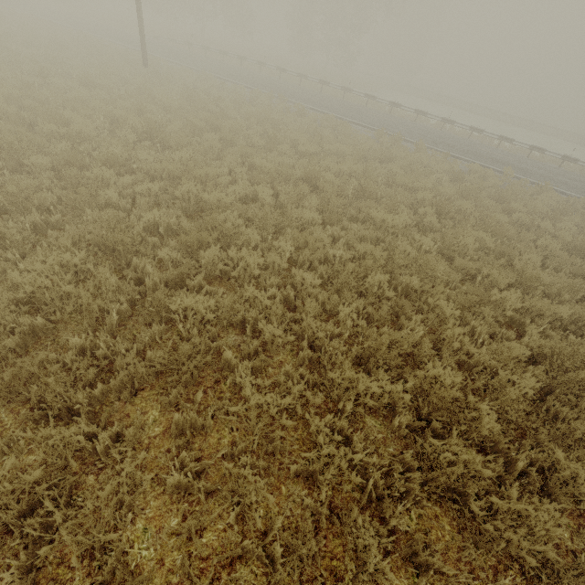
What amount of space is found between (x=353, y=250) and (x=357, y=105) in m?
20.5

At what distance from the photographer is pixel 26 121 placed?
758 cm

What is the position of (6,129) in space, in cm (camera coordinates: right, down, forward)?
(-693, -396, 709)

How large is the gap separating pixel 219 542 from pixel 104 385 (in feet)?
6.88

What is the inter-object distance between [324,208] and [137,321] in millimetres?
4936

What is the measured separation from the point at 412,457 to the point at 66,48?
22.3 metres

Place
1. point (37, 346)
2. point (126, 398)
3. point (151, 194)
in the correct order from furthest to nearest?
point (151, 194)
point (37, 346)
point (126, 398)

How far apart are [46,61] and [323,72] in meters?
31.3

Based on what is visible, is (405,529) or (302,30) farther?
(302,30)

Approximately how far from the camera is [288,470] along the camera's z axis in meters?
3.15

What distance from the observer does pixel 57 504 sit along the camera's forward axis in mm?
2498

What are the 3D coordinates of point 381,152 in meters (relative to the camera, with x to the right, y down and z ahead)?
(3.63, -5.72, 11.93)

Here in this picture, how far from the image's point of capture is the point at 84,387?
3191 mm

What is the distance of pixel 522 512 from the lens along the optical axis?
2799 mm

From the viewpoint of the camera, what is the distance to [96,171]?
6.16m

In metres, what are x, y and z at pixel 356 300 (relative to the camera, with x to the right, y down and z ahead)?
(1.12, 0.14, 5.18)

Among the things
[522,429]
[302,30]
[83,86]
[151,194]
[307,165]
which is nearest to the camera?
[522,429]

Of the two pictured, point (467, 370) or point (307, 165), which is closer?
point (467, 370)

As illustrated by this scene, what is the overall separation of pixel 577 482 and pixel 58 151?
35.4 feet

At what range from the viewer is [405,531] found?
2.95m

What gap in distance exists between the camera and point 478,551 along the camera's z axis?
2.82m
